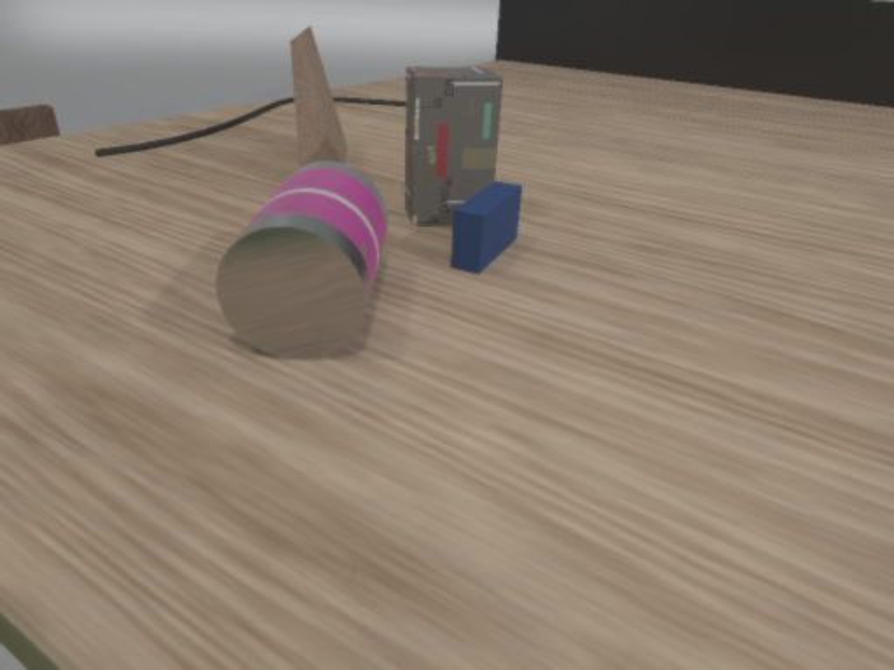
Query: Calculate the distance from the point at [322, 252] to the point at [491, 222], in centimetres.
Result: Approx. 13 centimetres.
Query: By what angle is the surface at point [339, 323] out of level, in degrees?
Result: Approx. 90°.
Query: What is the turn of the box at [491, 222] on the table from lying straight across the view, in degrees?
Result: Approx. 65°.
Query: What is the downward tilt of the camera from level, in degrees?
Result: Approx. 30°.
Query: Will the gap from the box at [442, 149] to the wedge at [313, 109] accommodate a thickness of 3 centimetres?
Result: Yes.
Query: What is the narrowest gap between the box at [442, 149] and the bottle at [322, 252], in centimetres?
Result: Approx. 4 centimetres.
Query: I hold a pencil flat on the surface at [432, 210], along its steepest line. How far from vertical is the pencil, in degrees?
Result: Approx. 0°.
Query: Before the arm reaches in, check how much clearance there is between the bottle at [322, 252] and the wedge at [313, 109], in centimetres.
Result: Approx. 9 centimetres.
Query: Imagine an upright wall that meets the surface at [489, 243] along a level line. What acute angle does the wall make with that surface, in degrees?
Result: Approx. 0°.
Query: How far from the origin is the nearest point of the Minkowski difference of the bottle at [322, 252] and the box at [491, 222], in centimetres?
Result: Approx. 3 centimetres.
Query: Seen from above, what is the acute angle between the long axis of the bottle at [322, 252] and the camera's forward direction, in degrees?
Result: Approx. 1°.
